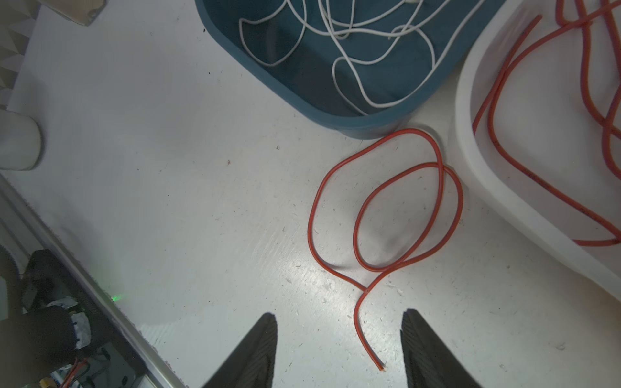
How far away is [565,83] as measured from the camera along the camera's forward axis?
14.1cm

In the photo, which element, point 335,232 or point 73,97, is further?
point 73,97

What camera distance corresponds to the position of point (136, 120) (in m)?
0.240

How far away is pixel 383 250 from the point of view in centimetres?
16.4

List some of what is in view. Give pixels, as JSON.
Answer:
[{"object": "red-brown cable", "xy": [311, 219]}]

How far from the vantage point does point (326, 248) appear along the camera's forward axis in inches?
6.91

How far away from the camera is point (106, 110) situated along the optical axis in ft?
0.832

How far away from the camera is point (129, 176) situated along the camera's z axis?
9.45 inches

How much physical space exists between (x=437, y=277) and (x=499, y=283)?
0.122 ft

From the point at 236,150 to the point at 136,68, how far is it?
0.539 feet

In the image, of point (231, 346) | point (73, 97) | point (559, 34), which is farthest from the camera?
point (73, 97)

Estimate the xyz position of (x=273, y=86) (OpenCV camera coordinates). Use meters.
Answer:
(-0.031, -0.061, 0.124)

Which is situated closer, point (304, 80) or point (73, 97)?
point (304, 80)

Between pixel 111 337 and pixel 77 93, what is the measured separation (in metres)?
0.272

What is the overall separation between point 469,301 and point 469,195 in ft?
0.221

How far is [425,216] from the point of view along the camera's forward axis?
0.157m

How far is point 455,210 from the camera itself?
0.152 metres

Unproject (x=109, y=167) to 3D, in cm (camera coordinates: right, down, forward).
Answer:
(-25.2, -3.5, 24.9)
